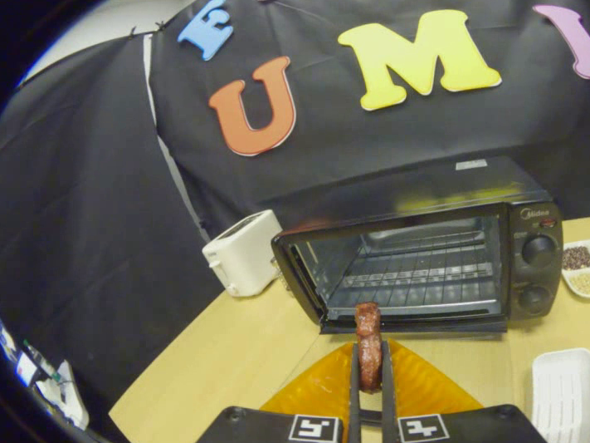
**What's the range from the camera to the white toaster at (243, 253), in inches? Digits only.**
24.2

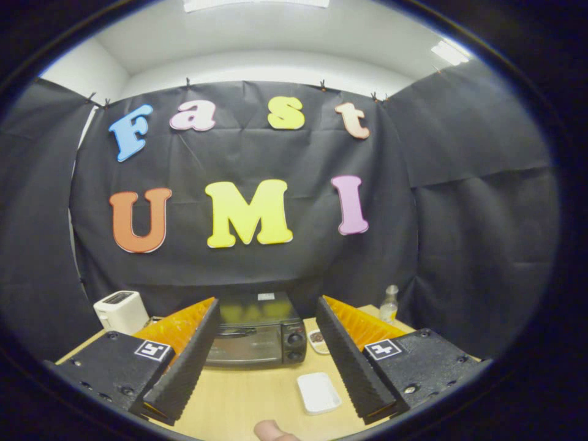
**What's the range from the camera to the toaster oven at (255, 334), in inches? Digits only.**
14.0

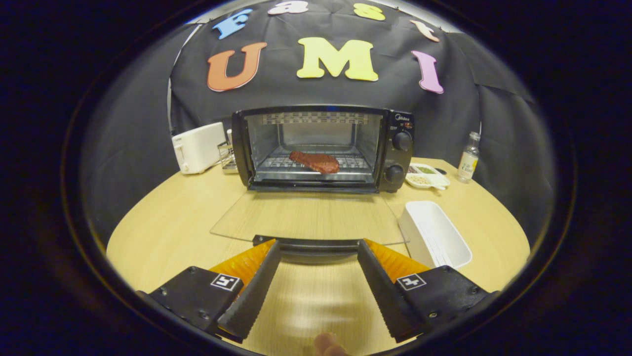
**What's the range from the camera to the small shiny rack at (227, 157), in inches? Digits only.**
19.0

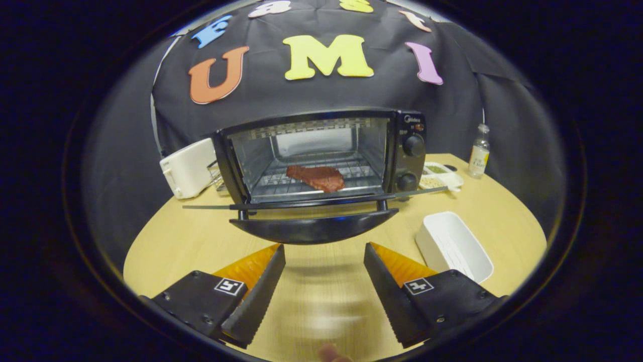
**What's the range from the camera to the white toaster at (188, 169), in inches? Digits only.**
13.8

